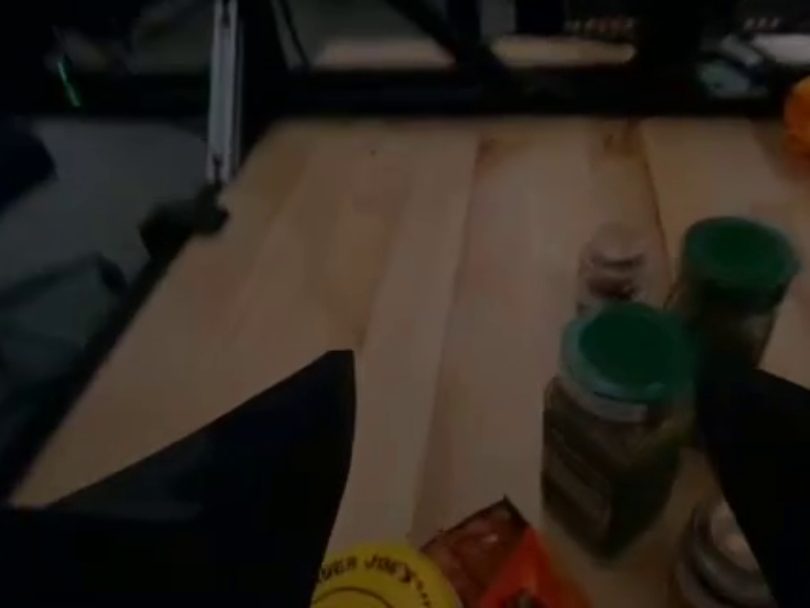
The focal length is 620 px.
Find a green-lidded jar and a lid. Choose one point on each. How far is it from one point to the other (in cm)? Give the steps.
Green-lidded jar: pixel (617, 396), depth ≈ 19.9 cm
Lid: pixel (740, 256), depth ≈ 23.6 cm
Offset across the image ≈ 7.2 cm
Depth offset = 23.6 - 19.9 = 3.7 cm
Distance = sqrt(offset across the image^2 + depth offset^2) = sqrt(7.2^2 + 3.7^2) = 8.1 cm
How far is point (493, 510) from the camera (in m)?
0.266
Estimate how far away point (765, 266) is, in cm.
23.2
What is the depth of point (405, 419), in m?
0.316
